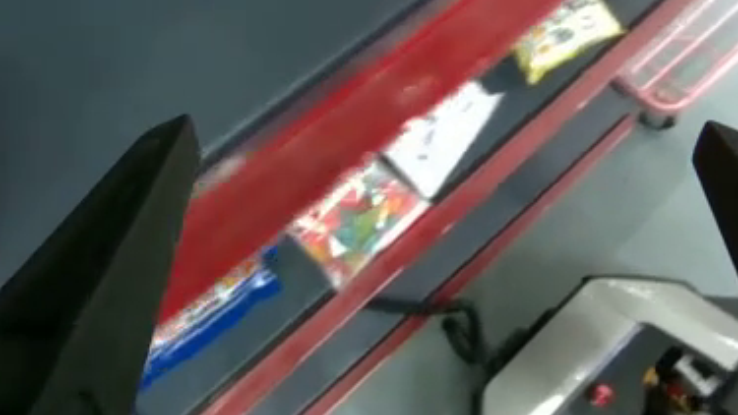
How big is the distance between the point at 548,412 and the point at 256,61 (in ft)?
2.62

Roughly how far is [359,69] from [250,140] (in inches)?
1.92

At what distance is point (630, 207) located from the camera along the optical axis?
4.002 ft

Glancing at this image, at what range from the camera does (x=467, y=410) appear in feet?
3.60

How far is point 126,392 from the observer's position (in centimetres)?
9.3

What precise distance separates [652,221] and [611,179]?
0.360 ft

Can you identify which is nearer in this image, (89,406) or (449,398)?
(89,406)

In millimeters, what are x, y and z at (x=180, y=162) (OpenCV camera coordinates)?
(-33, -8, 116)

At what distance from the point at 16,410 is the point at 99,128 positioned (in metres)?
0.19

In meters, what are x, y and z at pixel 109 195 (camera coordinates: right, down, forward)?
(-0.039, -0.002, 0.099)

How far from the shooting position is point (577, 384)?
0.91 metres

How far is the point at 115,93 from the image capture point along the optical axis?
242 mm

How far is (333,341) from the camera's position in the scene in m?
1.03

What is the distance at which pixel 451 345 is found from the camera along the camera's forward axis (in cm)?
109.7

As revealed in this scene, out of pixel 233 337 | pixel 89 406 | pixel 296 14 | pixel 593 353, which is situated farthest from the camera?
pixel 593 353

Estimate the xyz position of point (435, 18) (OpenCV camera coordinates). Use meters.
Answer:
(0.026, -0.075, 0.251)

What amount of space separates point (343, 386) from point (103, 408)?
975mm

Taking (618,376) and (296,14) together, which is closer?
(296,14)

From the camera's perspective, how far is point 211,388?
609 millimetres

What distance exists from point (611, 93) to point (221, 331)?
86.0cm

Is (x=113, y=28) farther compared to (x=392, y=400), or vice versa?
(x=392, y=400)

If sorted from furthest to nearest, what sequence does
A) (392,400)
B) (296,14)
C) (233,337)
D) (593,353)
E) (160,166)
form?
1. (392,400)
2. (593,353)
3. (233,337)
4. (296,14)
5. (160,166)

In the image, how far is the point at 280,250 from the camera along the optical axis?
0.64 meters
